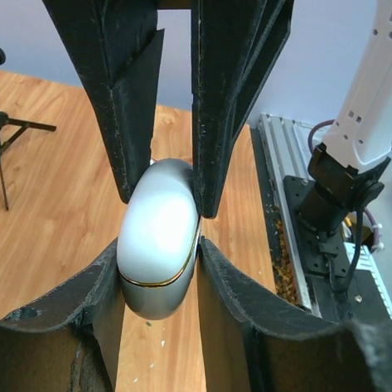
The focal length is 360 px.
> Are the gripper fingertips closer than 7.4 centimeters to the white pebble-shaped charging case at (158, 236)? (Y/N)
Y
